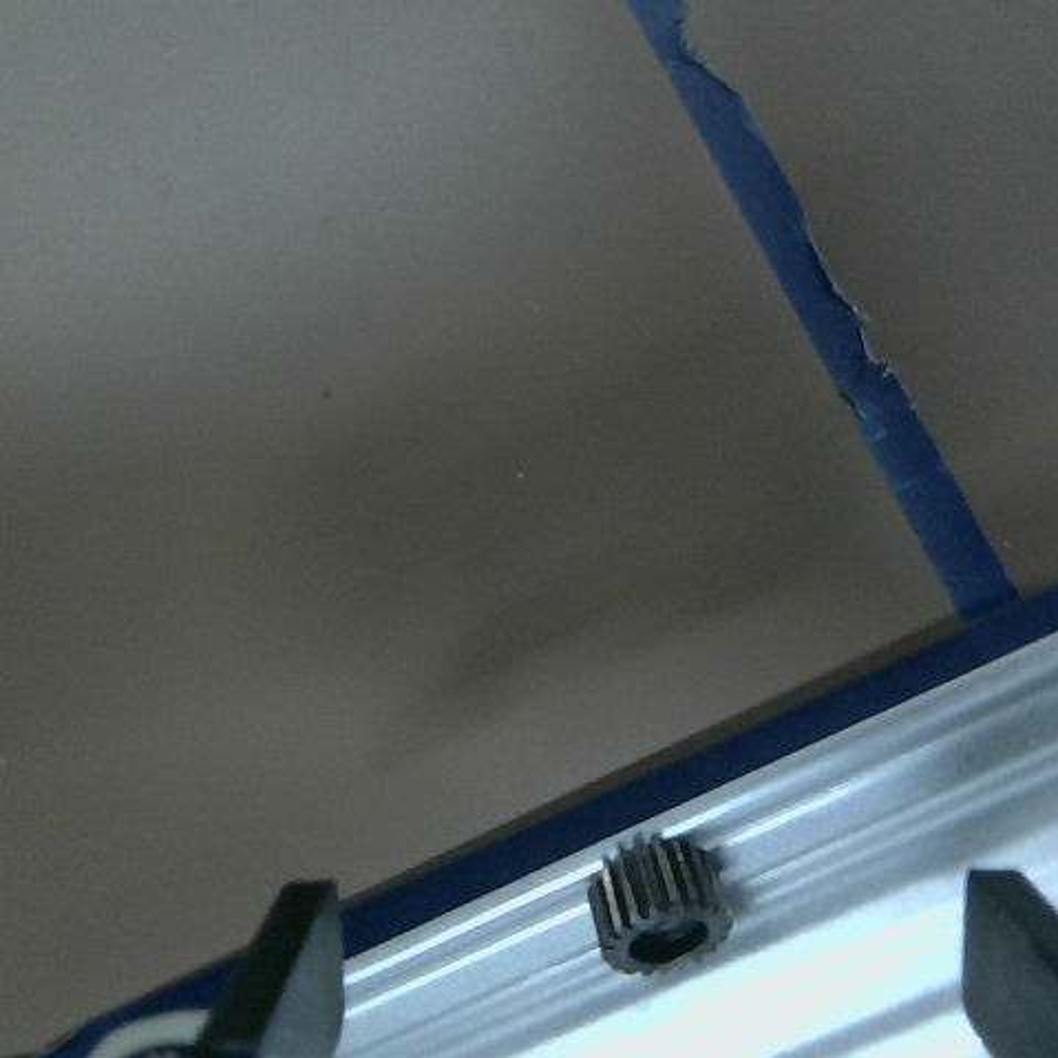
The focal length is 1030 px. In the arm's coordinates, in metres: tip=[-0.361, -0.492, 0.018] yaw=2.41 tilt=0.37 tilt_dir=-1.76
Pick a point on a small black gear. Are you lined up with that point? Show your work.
Small black gear: at (657, 895)
Where the gripper would land: (645, 899)
Error right in the picture ≈ 0.002 m
Error up in the picture ≈ 0.001 m
Picture right, in the arm's axes = (cos(yaw), sin(yaw)) = (cos(2.41), sin(2.41)) = (-0.744, 0.668)
Picture up, in the arm's axes = (-sin(yaw), cos(yaw)) = (-0.668, -0.744)
Move = error right × picture right + error up × picture up = 0.002 × (-0.744, 0.668) + 0.001 × (-0.668, -0.744) = (-0.002, 0.001) m
New position = tip + move = (-0.361, -0.492) + (-0.002, 0.001) = (-0.363, -0.491) m
Length of the move = √((-0.002)² + 0.001²) = 0.002 m
Lined up (within 0.02 m)? 0.002 < 0.02, so yes
